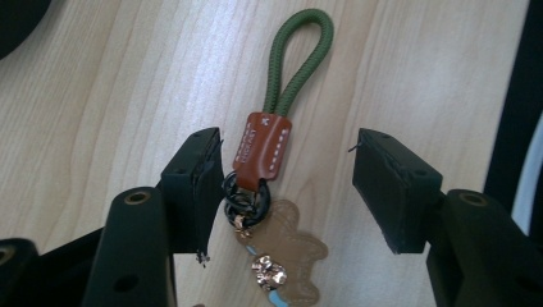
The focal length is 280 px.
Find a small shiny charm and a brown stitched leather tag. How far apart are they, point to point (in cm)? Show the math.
Small shiny charm: pixel (270, 271), depth ≈ 14.9 cm
Brown stitched leather tag: pixel (263, 145), depth ≈ 13.9 cm
Gap across the image ≈ 6.8 cm
Depth gap = 14.9 - 13.9 = 1.0 cm
Straight-line distance = sqrt(gap across the image^2 + depth gap^2) = sqrt(6.8^2 + 1.0^2) = 6.9 cm
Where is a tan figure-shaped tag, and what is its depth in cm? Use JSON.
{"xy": [292, 248], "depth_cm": 14.9}
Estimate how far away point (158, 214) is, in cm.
6.8
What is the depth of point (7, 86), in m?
0.15
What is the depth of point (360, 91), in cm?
16.0
